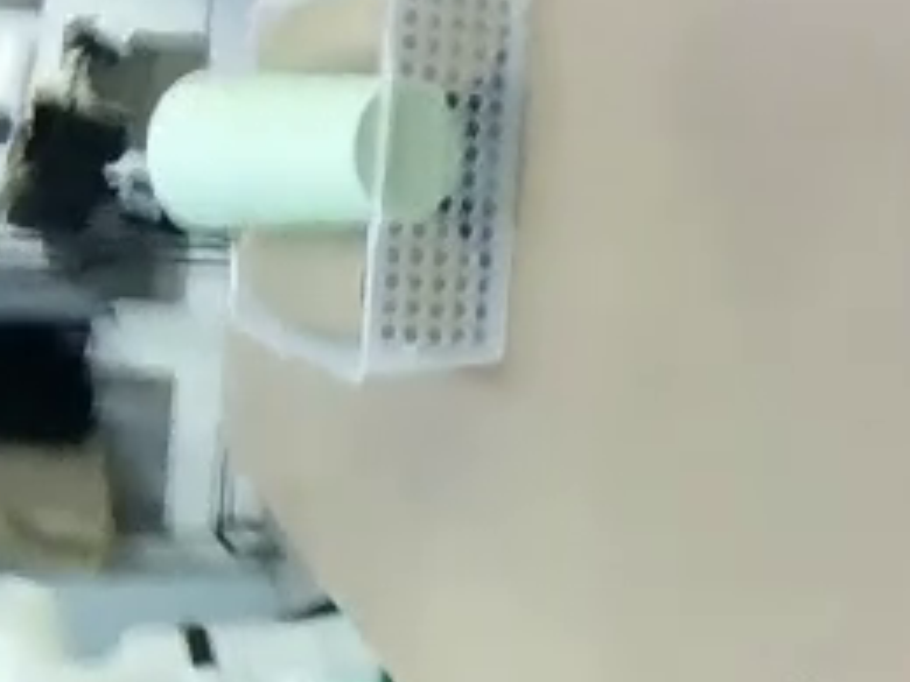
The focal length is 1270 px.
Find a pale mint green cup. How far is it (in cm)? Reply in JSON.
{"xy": [246, 152], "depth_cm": 59.9}
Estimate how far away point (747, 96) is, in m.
0.42
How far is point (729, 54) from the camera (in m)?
0.43
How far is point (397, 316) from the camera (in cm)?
57.1
